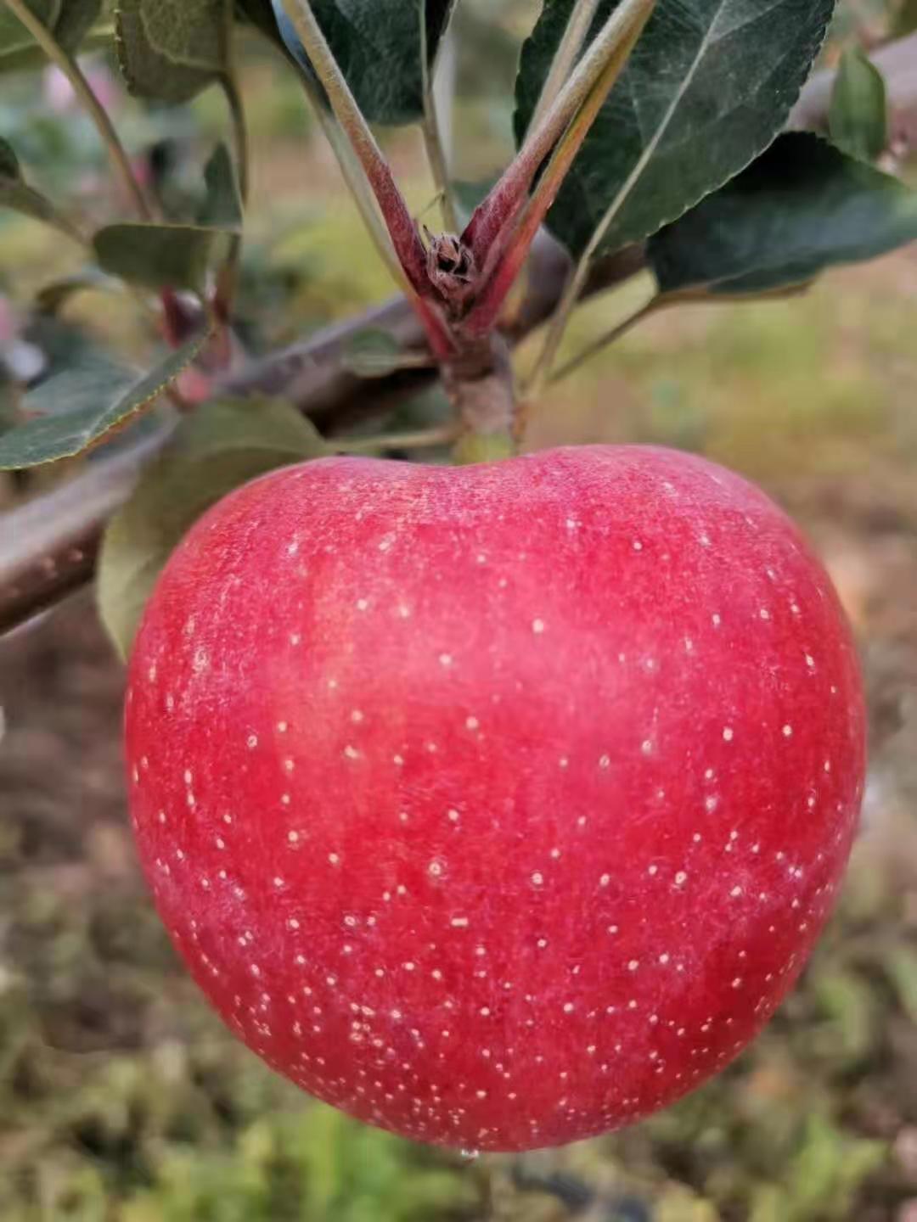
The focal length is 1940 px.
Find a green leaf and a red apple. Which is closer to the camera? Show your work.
Green leaf: at (191, 493), depth ~ 25.1 cm
Red apple: at (493, 782), depth ~ 20.3 cm
Depths: 20.3 < 25.1
Answer: red apple
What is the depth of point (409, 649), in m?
0.203
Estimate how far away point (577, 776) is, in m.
0.203
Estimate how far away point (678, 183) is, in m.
0.234
